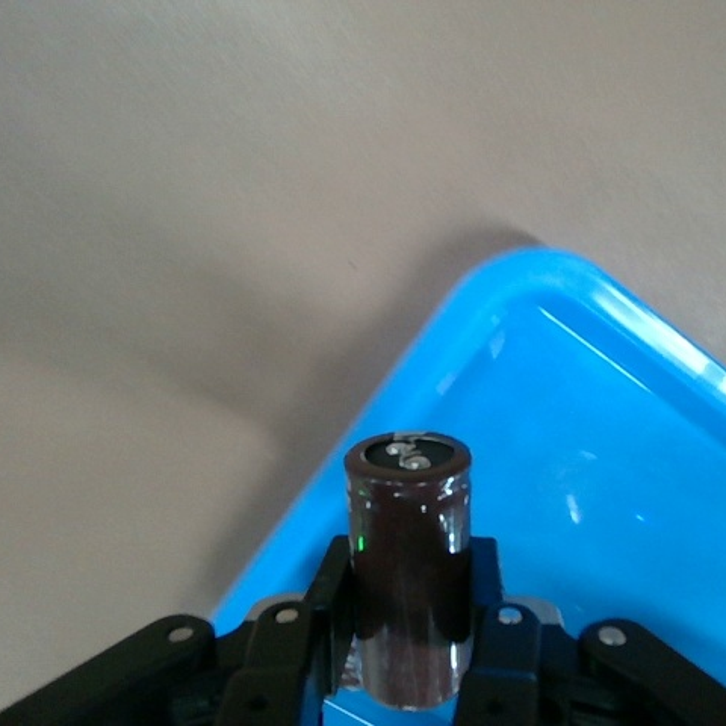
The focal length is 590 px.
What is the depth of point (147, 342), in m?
0.236
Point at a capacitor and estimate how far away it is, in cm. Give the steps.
Position in the image: (407, 560)
Edge pixels: (352, 571), (470, 570)
Size in pixels = sqrt((470 - 352)^2 + (571 - 570)^2) = 118 px
Real size ≈ 2.9 cm
Distance from the camera = focal length * real size / size in pixels = 590 * 2.9 / 118 = 14.5 cm
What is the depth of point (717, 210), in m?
0.227
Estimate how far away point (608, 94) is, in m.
0.214
